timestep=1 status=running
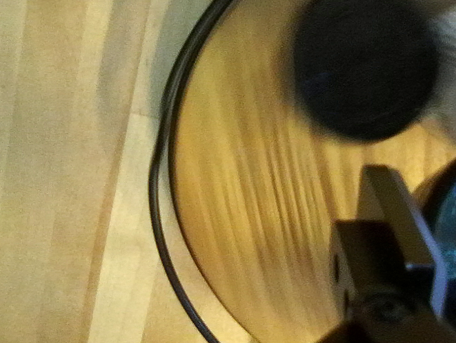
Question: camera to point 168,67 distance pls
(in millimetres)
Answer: approximately 336 mm

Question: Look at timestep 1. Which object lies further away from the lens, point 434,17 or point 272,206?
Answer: point 272,206

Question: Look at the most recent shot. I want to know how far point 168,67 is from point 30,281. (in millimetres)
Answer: approximately 140 mm

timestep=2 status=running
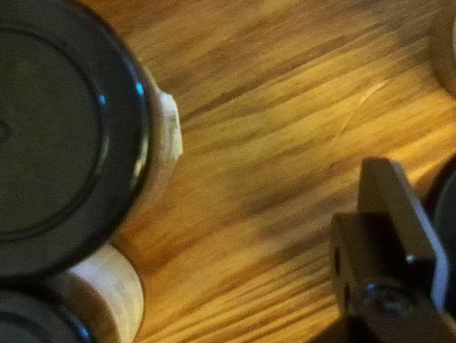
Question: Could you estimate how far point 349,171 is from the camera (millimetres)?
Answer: approximately 251 mm

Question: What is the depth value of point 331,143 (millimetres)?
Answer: approximately 251 mm

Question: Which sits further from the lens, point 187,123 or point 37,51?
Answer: point 187,123

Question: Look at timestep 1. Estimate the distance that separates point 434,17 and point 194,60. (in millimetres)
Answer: approximately 99 mm

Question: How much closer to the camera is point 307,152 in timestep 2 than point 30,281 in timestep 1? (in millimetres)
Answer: 132 mm

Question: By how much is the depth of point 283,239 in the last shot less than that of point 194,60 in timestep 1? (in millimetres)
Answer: 53 mm

